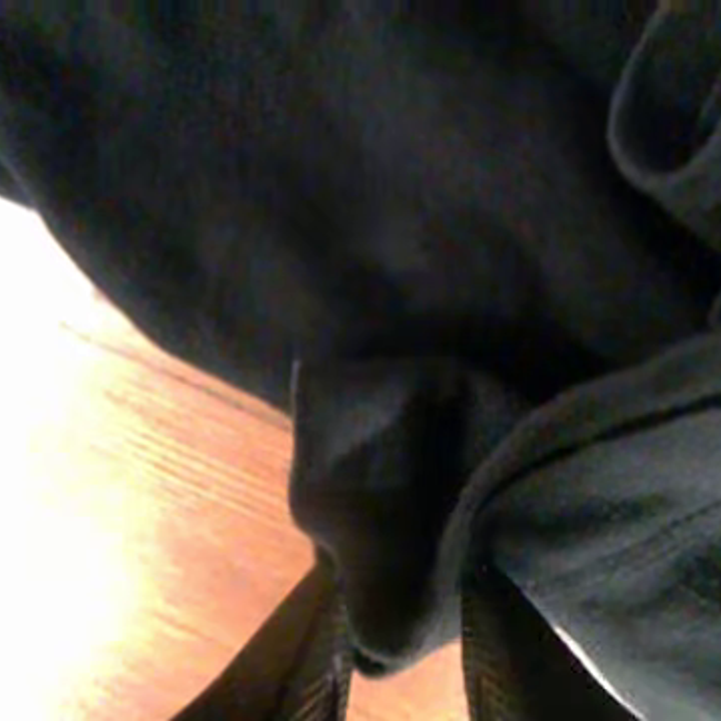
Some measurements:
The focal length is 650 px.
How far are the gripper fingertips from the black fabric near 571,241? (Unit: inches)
2.2 inches
